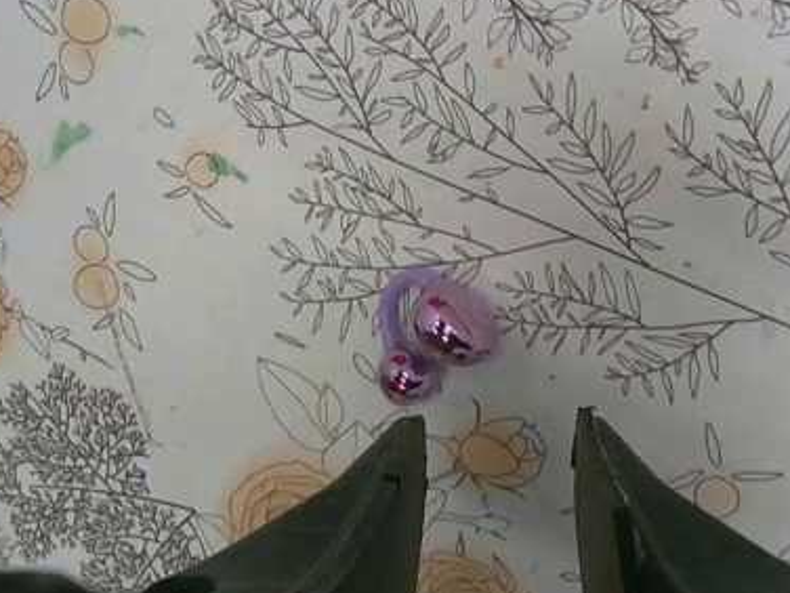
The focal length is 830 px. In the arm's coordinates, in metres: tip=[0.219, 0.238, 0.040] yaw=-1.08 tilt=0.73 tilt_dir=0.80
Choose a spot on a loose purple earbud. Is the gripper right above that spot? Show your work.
Loose purple earbud: pixel (429, 333)
Going straight down, the gripper lands at: (535, 399)
Error right in the picture ≈ -0.019 m
Error up in the picture ≈ 0.016 m
Picture right, in the arm's axes = (cos(yaw), sin(yaw)) = (cos(-1.08), sin(-1.08)) = (0.471, -0.882)
Picture up, in the arm's axes = (-sin(yaw), cos(yaw)) = (0.882, 0.471)
Move = error right × picture right + error up × picture up = -0.019 × (0.471, -0.882) + 0.016 × (0.882, 0.471) = (0.005, 0.024) m
Target = tip + move = (0.219, 0.238) + (0.005, 0.024) = (0.224, 0.262) m
Distance to move = √(0.005² + 0.024²) = 0.025 m
Lined up (within 0.02 m)? 0.025 ≥ 0.02, so no
